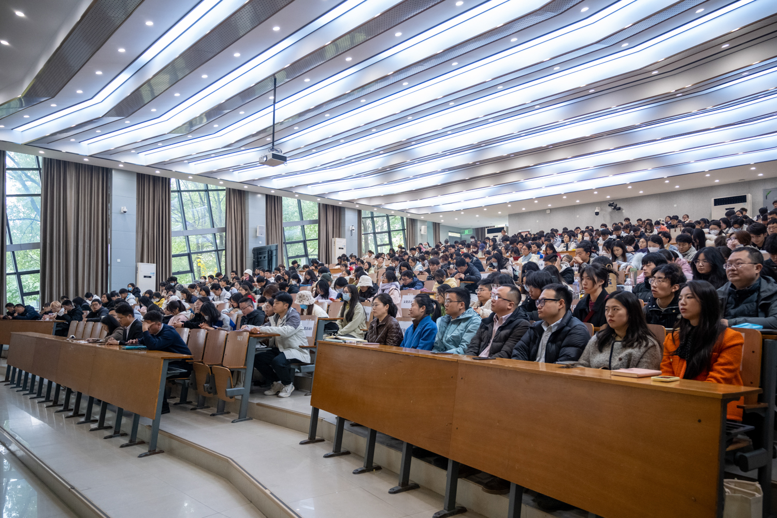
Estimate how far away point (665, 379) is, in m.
1.72
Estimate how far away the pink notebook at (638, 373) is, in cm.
184.1
